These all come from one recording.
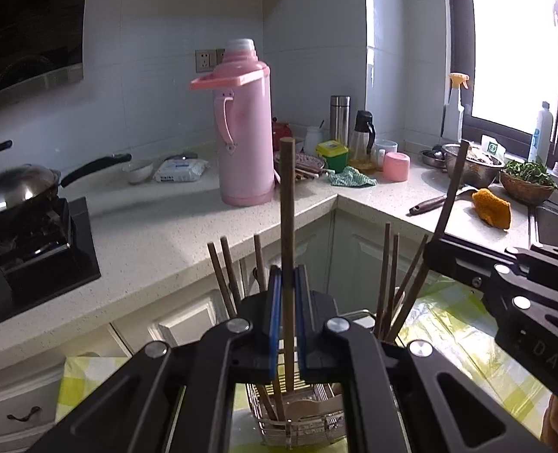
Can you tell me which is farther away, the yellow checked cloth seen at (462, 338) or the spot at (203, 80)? the spot at (203, 80)
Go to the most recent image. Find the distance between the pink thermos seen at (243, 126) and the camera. 51.7 cm
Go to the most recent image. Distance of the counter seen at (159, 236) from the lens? 50.9 cm
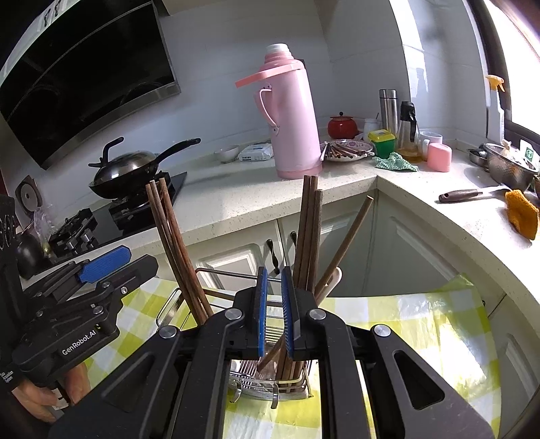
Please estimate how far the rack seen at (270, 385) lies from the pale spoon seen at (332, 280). 10.1 cm
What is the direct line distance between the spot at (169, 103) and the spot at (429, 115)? 107.9 cm
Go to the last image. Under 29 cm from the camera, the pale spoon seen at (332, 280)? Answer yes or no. yes
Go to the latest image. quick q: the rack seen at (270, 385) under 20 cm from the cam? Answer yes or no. yes
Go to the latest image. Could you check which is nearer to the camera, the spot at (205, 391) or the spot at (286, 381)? the spot at (205, 391)
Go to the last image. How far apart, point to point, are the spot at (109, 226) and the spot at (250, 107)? 78.2 cm
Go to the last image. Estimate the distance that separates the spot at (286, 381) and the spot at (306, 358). 8.8 cm
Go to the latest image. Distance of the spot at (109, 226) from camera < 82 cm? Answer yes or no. yes
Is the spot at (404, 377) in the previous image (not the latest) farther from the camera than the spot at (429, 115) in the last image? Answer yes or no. no
